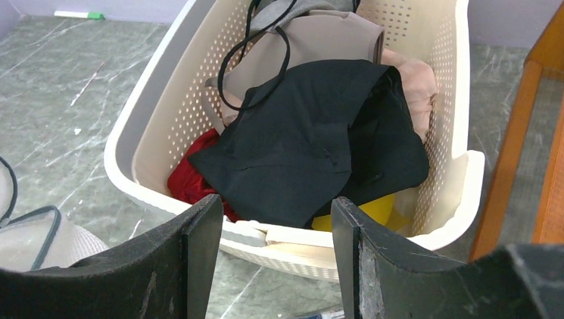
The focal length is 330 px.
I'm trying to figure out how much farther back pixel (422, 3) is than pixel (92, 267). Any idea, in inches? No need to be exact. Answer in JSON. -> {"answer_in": 13}
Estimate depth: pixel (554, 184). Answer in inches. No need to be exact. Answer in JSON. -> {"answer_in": 9}
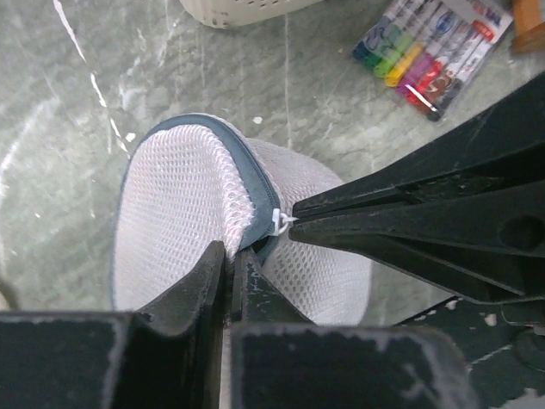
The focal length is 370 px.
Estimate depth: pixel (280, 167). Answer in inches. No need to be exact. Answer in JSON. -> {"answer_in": 7}
